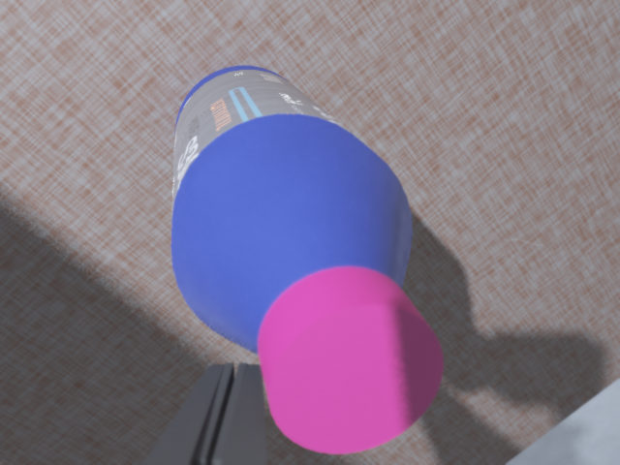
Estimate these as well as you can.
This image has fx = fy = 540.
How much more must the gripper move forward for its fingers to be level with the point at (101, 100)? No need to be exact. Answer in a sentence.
In the pointing direction, the distance still to close between the jaws and the point at (101, 100) is 130 mm.
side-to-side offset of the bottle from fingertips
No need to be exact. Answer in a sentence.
With respect to the gripper tips, the lateral displacement of the bottle is 12 mm right.
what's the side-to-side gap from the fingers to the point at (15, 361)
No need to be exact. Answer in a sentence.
Measured sideways from the fingers, the position of the point at (15, 361) is 129 mm left.
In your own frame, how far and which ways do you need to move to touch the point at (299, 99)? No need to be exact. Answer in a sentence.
To touch the point at (299, 99), the robot must shift its gripper 11 mm right, 52 mm up and 71 mm forward.
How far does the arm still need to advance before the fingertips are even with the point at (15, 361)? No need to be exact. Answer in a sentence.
The remaining forward travel before the fingers are even with the point at (15, 361) is 133 mm.
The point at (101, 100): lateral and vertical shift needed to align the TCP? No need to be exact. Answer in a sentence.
The end effector points straight at the point at (101, 100) after shifting 73 mm left and 49 mm up.
